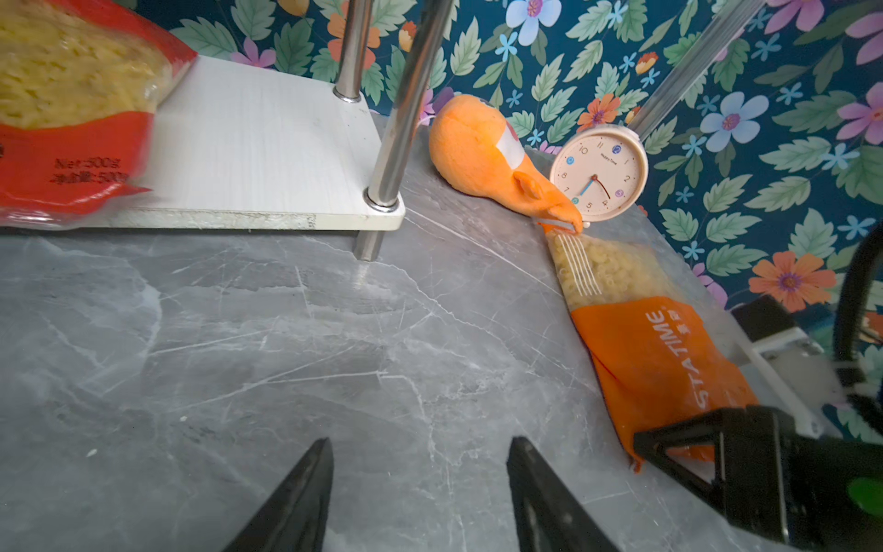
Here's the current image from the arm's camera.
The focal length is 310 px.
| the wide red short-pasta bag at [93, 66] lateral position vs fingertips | 193 mm left. |
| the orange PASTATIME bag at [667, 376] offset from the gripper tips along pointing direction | 160 mm. |
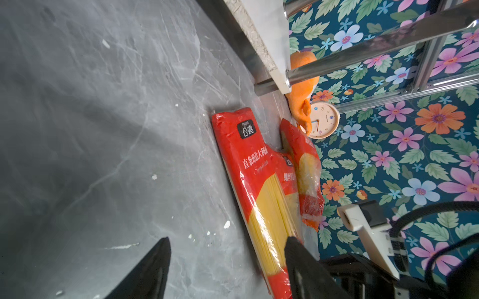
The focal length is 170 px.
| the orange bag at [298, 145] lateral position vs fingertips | 163 mm right. |
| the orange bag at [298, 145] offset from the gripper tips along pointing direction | 287 mm. |
